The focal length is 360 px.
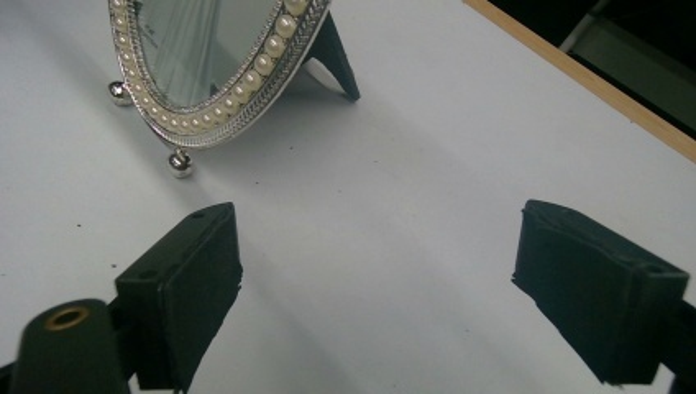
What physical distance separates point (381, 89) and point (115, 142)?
16.7 centimetres

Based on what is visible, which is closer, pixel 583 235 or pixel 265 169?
pixel 583 235

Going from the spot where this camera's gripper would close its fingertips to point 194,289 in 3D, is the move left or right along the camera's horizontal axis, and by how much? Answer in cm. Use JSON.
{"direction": "left", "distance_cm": 3.9}

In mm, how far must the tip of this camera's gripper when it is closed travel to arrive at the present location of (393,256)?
72

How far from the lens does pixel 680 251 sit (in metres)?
0.246

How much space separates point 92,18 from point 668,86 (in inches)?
72.47

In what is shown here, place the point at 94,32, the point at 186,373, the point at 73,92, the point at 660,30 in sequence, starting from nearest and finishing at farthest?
1. the point at 186,373
2. the point at 73,92
3. the point at 94,32
4. the point at 660,30

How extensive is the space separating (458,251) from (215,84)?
14.4cm

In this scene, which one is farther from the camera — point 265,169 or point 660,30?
point 660,30

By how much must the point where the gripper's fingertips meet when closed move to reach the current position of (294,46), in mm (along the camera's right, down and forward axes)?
(-27, -57, 7)

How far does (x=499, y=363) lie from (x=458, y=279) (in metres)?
0.041

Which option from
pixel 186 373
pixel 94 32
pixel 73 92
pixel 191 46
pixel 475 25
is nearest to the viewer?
pixel 186 373

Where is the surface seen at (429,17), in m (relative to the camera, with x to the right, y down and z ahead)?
(0.078, -0.172, 0.340)

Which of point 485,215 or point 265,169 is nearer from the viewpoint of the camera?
point 265,169

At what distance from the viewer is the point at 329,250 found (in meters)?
0.171

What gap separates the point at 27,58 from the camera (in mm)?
187

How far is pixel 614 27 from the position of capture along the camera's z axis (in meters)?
1.358

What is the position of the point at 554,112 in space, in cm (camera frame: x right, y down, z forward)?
(17.7, -7.2, 30.3)

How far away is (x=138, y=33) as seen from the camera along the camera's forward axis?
0.548 ft

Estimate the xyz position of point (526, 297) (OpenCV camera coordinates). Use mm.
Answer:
(94, 53, 187)

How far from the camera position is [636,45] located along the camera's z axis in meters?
1.358

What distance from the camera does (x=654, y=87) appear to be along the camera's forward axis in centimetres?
139.7

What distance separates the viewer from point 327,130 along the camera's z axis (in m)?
0.217

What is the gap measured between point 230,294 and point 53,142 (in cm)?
14.0

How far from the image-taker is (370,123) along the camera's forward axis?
231 mm

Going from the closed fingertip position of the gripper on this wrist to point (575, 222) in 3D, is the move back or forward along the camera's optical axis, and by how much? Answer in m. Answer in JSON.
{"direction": "back", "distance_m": 0.031}

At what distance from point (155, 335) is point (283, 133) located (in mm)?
156
